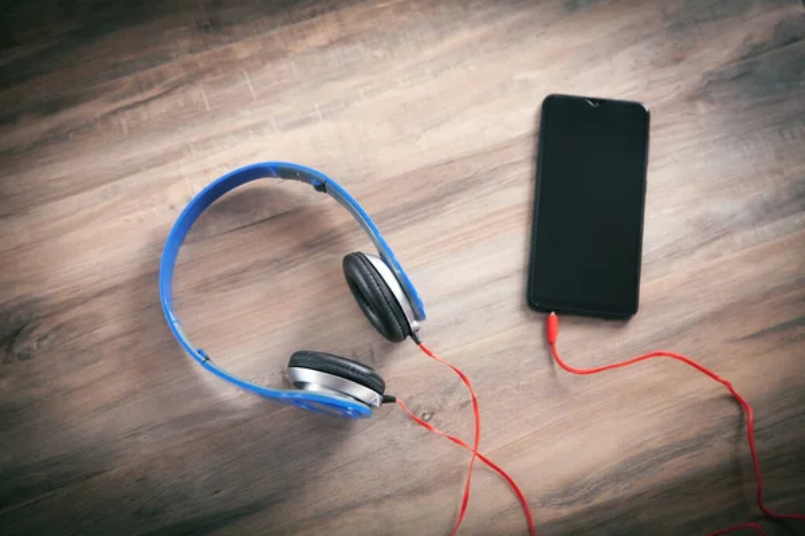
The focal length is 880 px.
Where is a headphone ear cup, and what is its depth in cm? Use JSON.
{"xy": [338, 369], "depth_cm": 58.5}
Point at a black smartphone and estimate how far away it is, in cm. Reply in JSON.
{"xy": [589, 205], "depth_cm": 67.3}
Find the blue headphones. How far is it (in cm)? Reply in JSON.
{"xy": [361, 278], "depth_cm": 58.9}
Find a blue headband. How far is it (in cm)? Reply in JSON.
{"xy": [318, 186], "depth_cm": 61.4}
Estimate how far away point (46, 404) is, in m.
0.64
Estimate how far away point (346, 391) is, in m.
0.59
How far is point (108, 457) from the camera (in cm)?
63.9
